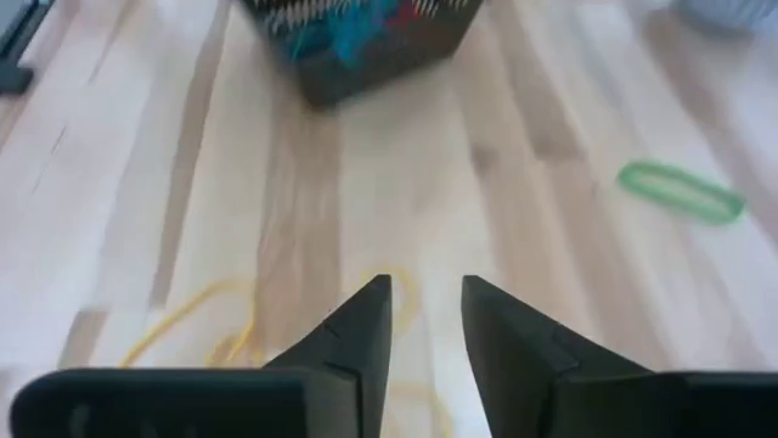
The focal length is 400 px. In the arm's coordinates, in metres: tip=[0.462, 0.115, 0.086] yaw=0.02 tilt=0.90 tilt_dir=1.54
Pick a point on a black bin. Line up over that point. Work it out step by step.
Black bin: pixel (365, 44)
Going straight down, the gripper lands at: (400, 364)
Offset right in the picture: about -0.023 m
Offset up in the picture: about 0.184 m
Picture right, in the arm's axes = (cos(yaw), sin(yaw)) = (cos(0.02), sin(0.02)) = (1.000, 0.020)
Picture up, in the arm's axes = (-sin(yaw), cos(yaw)) = (-0.020, 1.000)
Move = offset right * picture right + offset up * picture up = -0.023 * (1.000, 0.020) + 0.184 * (-0.020, 1.000) = (-0.027, 0.184) m
Goal = tip + move = (0.462, 0.115) + (-0.027, 0.184) = (0.435, 0.299) m
Distance to move = sqrt((-0.027)^2 + 0.184^2) = 0.186 m
Lined up before moving (within 0.02 m)? 0.186 >= 0.02, so no
